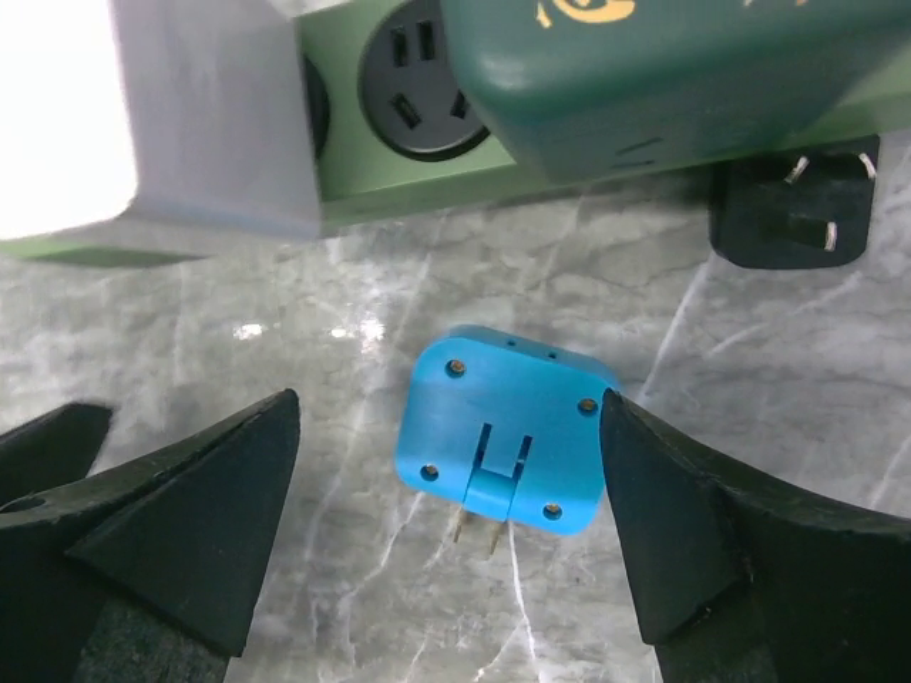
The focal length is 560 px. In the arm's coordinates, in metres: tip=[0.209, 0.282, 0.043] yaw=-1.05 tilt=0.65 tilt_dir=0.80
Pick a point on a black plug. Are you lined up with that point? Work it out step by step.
Black plug: pixel (797, 214)
Going straight down, the gripper lands at: (461, 385)
Offset right in the picture ≈ 0.085 m
Offset up in the picture ≈ 0.050 m
Picture right, in the arm's axes = (cos(yaw), sin(yaw)) = (cos(-1.05), sin(-1.05)) = (0.498, -0.867)
Picture up, in the arm's axes = (-sin(yaw), cos(yaw)) = (0.867, 0.498)
Move = offset right × picture right + offset up × picture up = 0.085 × (0.498, -0.867) + 0.050 × (0.867, 0.498) = (0.086, -0.049) m
Target = tip + move = (0.209, 0.282) + (0.086, -0.049) = (0.295, 0.233) m
Distance to move = √(0.086² + (-0.049)²) = 0.099 m
Lined up (within 0.02 m)? 0.099 ≥ 0.02, so no
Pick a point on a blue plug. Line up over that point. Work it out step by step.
Blue plug: pixel (506, 447)
Going straight down, the gripper lands at: (461, 385)
Offset right in the picture ≈ 0.014 m
Offset up in the picture ≈ -0.018 m
Picture right, in the arm's axes = (cos(yaw), sin(yaw)) = (cos(-1.05), sin(-1.05)) = (0.498, -0.867)
Picture up, in the arm's axes = (-sin(yaw), cos(yaw)) = (0.867, 0.498)
Move = offset right × picture right + offset up × picture up = 0.014 × (0.498, -0.867) + (-0.018) × (0.867, 0.498) = (-0.009, -0.021) m
Target = tip + move = (0.209, 0.282) + (-0.009, -0.021) = (0.200, 0.261) m
Distance to move = √((-0.009)² + (-0.021)²) = 0.023 m
Lined up to begin with (within 0.02 m)? 0.023 ≥ 0.02, so no
